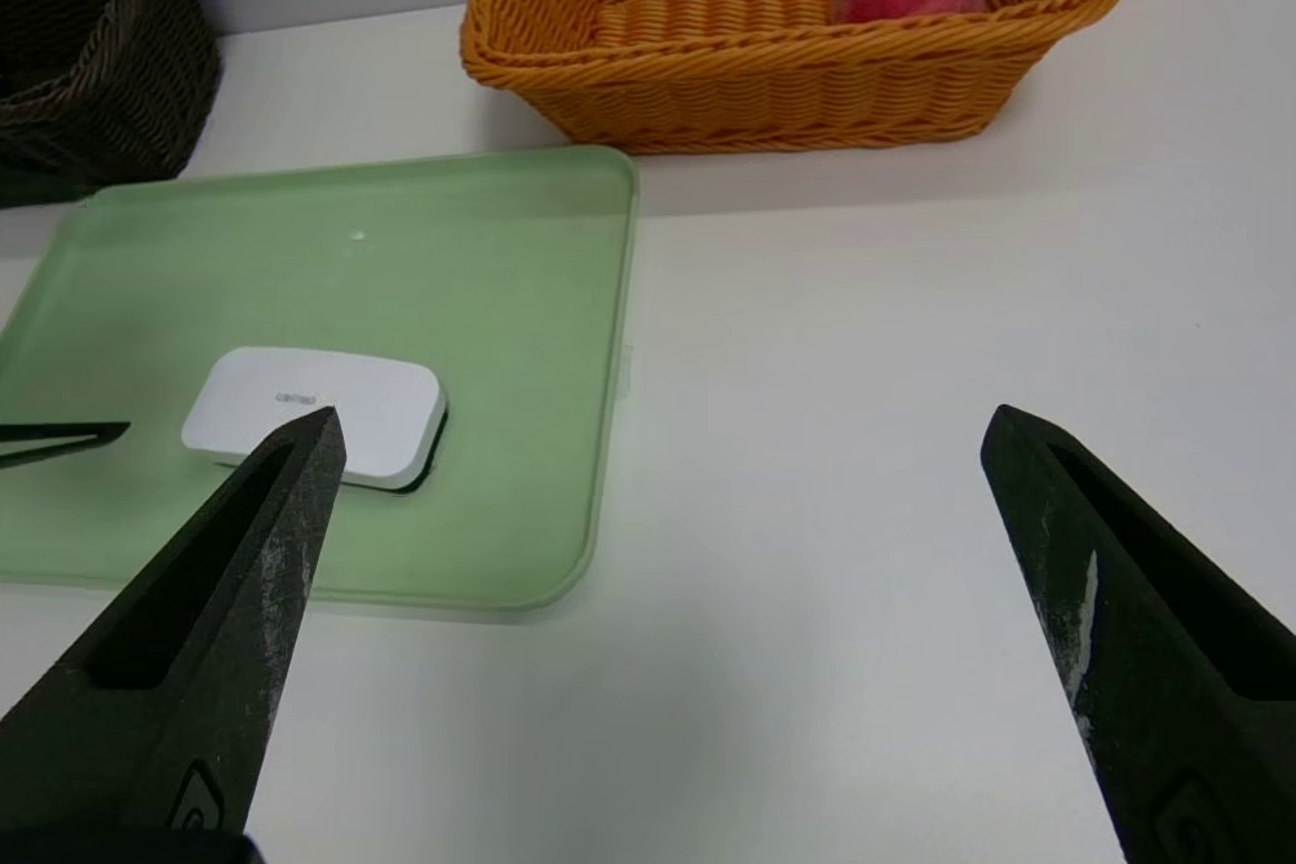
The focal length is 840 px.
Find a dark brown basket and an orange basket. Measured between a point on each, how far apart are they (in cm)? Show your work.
Dark brown basket: at (107, 62), depth ≈ 45.4 cm
Orange basket: at (659, 75), depth ≈ 37.6 cm
Offset across the image ≈ 29.8 cm
Depth offset = 45.4 - 37.6 = 7.8 cm
Distance = √(offset across the image² + depth offset²) = √(29.8² + 7.8²) = 30.8 cm
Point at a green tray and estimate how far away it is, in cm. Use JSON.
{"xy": [434, 262], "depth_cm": 46.2}
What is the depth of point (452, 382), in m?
0.42
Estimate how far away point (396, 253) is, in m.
0.47
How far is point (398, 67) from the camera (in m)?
0.56
